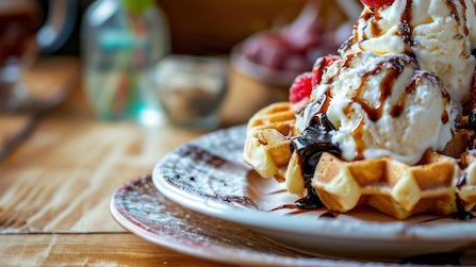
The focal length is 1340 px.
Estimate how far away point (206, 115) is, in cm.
85.0
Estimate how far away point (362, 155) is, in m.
0.549
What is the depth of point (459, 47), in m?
0.567
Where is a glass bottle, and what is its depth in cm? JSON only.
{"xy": [121, 53], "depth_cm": 88.0}
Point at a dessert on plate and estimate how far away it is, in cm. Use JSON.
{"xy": [413, 106], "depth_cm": 54.3}
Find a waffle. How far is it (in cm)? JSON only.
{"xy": [423, 179], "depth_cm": 52.5}
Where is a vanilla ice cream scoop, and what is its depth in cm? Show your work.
Pixel: (381, 107)
Opposite edges: (313, 95), (454, 120)
Span in pixels = sqrt((454 - 313)^2 + (120 - 95)^2) = 143 px
Physical span: about 5.8 cm
Distance from the camera = focal length * physical span / span in pixels = 1340 * 5.8 / 143 = 54.3 cm
